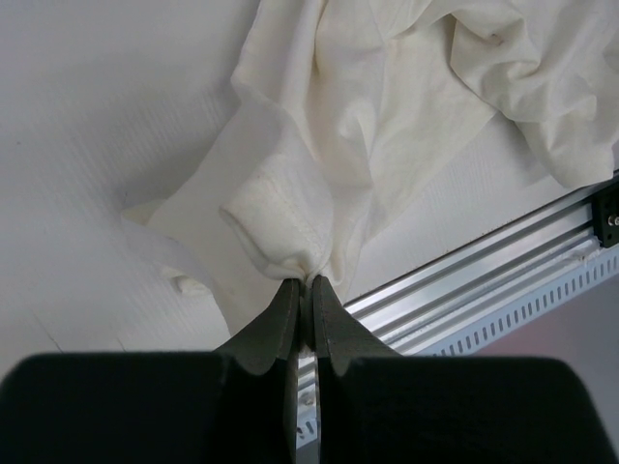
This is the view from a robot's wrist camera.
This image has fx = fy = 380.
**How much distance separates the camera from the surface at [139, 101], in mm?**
274 mm.

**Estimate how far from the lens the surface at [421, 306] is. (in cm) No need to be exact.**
39 cm.

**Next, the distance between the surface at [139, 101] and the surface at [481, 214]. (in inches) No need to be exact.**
13 in.

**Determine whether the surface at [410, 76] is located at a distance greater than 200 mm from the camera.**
Yep.

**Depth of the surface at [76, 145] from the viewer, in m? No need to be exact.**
0.27 m.

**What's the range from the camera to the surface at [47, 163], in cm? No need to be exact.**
27 cm.

